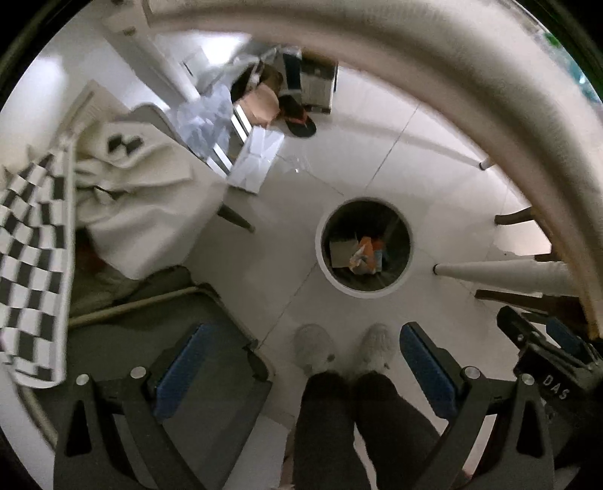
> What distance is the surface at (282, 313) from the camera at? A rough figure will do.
around 78 cm
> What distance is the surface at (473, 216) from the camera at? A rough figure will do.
around 77 cm
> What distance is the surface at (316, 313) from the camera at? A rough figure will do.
around 78 cm
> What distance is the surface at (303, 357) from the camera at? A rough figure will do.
around 71 cm
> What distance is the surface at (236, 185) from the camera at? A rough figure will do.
around 79 cm
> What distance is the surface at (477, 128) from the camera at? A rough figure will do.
around 12 cm
